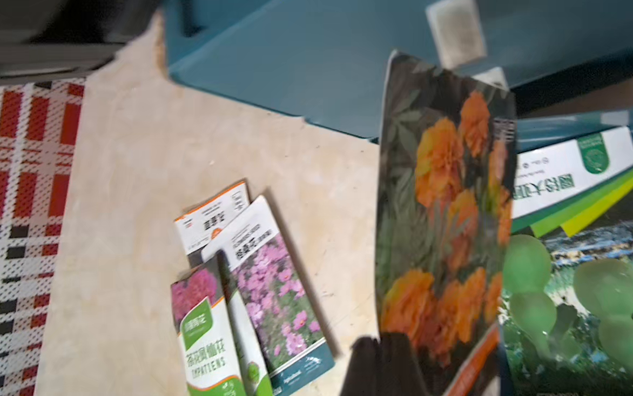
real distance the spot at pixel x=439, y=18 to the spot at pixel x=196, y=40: 0.080 m
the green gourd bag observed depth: 0.227 m
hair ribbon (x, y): Not visible
